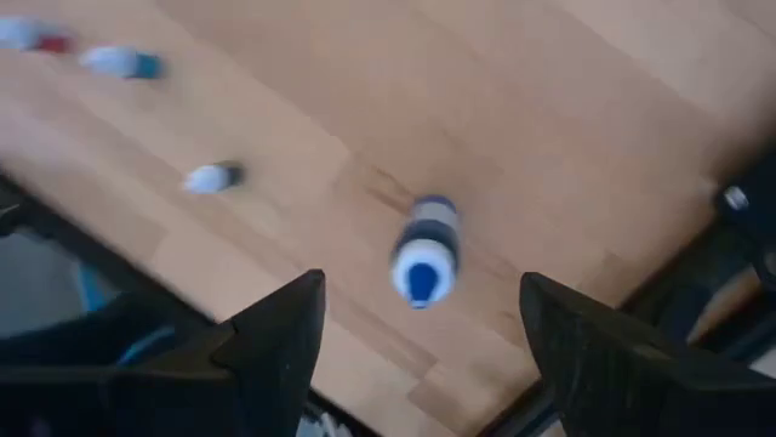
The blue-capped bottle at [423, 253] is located 2.8 inches from the end effector's fingertips.
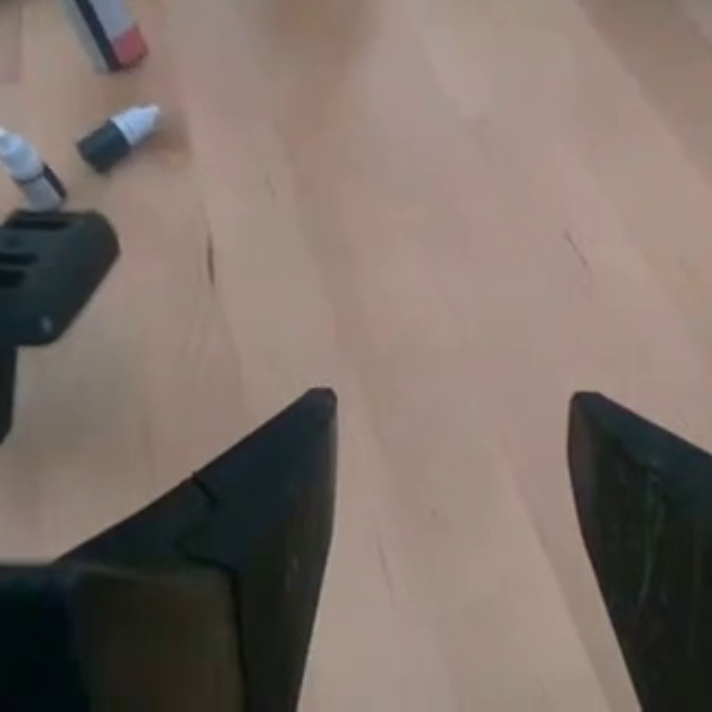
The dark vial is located 13.1 inches from the end effector's fingertips.
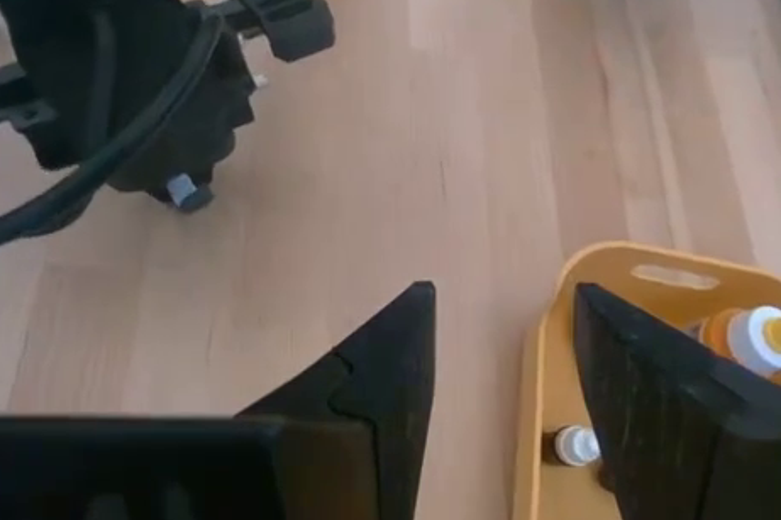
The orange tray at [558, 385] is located 8.4 inches from the end effector's fingertips.
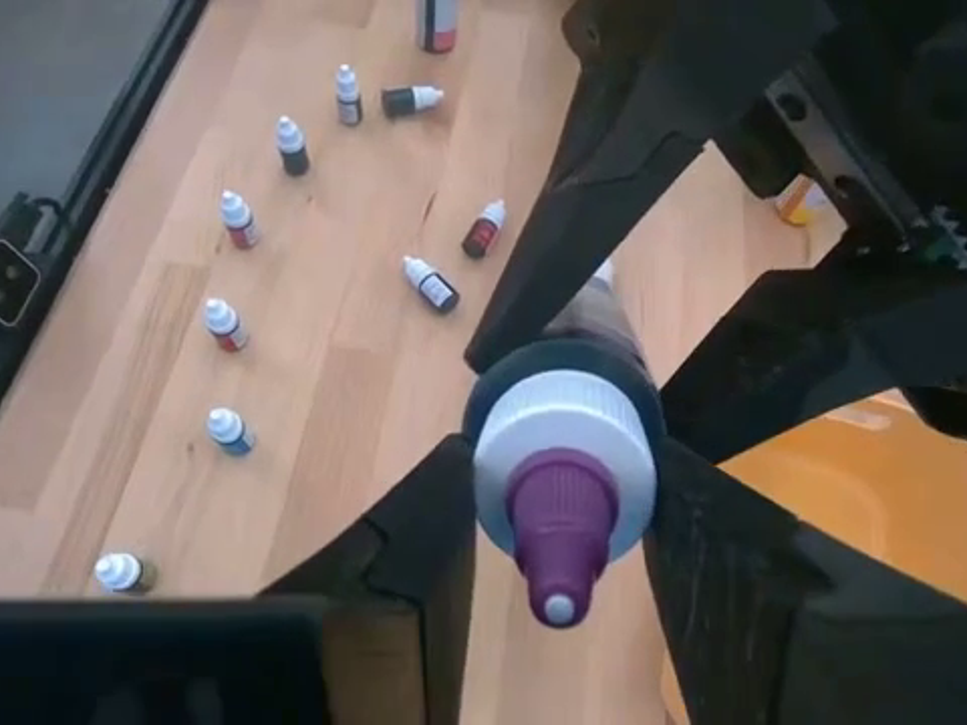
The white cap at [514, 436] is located 0.8 inches from the end effector's fingertips.
